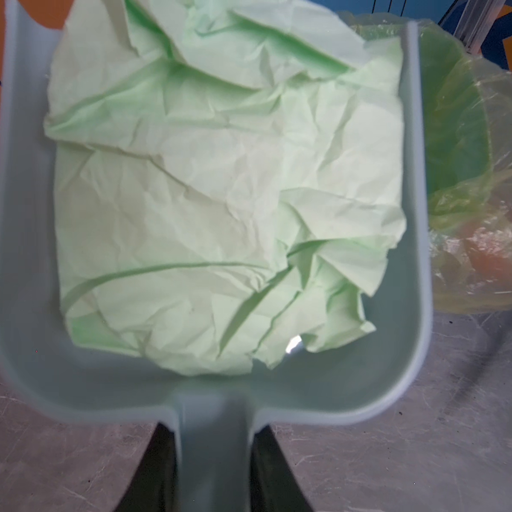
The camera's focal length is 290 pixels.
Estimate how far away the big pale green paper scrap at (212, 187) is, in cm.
9.0
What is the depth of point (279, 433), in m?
0.362
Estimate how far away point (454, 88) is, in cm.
22.0
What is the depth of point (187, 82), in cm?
8.4
